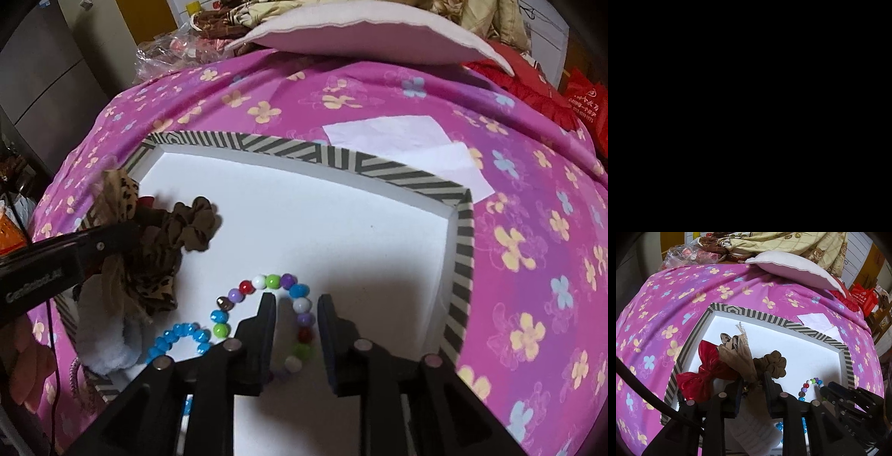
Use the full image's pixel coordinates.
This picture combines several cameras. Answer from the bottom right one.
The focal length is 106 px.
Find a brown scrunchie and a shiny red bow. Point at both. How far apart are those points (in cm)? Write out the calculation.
Brown scrunchie: at (774, 364), depth ≈ 15.6 cm
Shiny red bow: at (698, 378), depth ≈ 12.1 cm
Offset in the image plane ≈ 10.5 cm
Depth offset = 15.6 - 12.1 = 3.5 cm
Distance = √(offset in the image plane² + depth offset²) = √(10.5² + 3.5²) = 11.1 cm
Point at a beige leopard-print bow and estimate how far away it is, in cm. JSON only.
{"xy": [736, 352], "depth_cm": 11.4}
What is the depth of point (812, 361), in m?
0.192
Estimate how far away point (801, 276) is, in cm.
27.9
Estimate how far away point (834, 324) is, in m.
0.282
